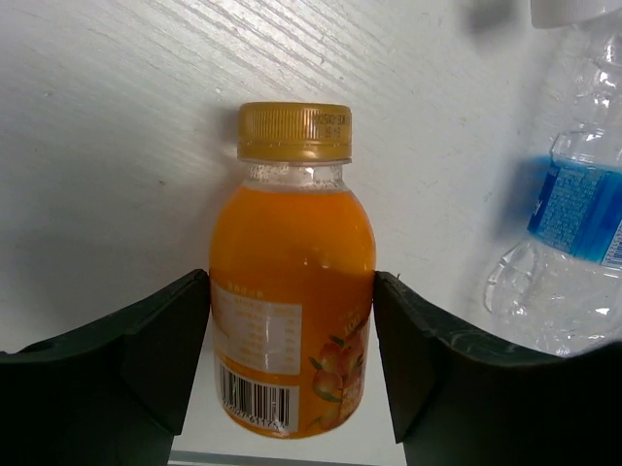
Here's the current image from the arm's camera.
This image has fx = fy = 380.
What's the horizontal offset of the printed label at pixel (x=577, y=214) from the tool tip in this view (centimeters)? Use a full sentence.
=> The lateral offset of the printed label at pixel (x=577, y=214) from the gripper fingertips is 14.0 centimetres to the right.
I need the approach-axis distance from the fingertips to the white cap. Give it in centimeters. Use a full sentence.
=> The approach depth from the fingertips to the white cap is about 7.2 centimetres.
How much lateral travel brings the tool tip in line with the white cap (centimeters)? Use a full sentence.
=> With respect to the gripper tips, the lateral displacement of the white cap is 9.9 centimetres to the right.
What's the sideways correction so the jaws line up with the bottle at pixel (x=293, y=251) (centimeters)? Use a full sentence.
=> To be in line with the bottle at pixel (x=293, y=251), the fingertips should slide 0.2 centimetres to the right.
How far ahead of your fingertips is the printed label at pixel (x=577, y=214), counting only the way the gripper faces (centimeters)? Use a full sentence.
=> Only counting the approach direction, the printed label at pixel (x=577, y=214) is forward of the fingertip plane by 4.6 centimetres.
